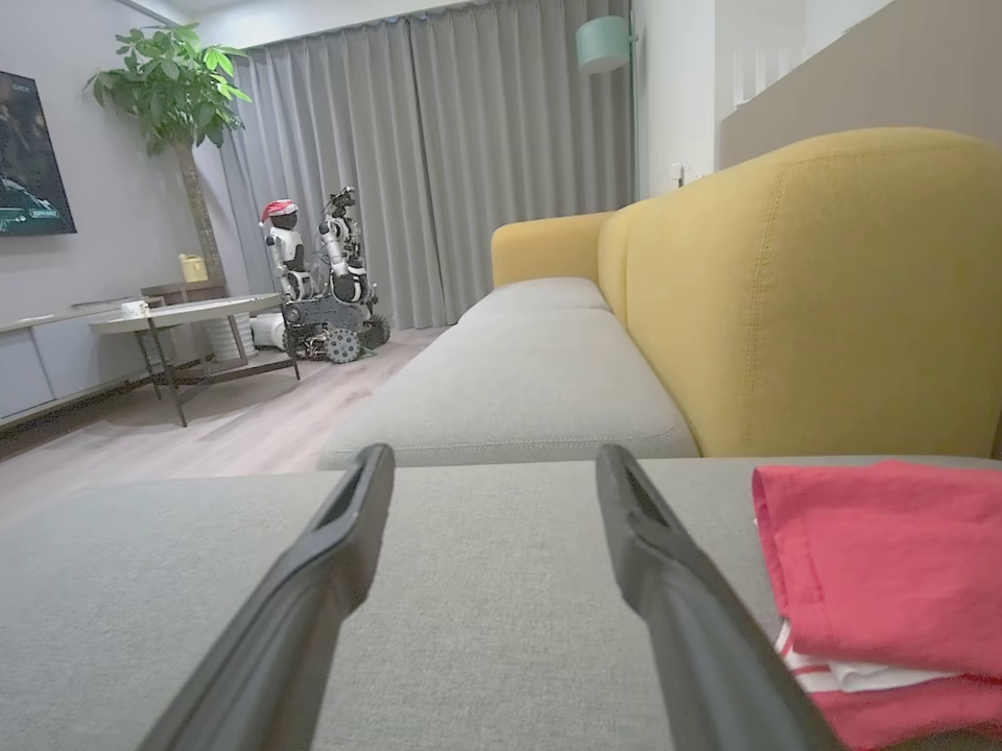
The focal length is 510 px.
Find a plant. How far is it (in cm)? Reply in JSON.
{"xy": [169, 87], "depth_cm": 281.9}
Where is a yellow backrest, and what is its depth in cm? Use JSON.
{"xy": [818, 298], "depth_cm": 54.8}
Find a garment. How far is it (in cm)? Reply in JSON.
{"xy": [968, 572], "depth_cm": 23.2}
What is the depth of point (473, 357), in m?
1.08
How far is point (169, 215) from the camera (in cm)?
320.4
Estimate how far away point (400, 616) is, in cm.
32.1
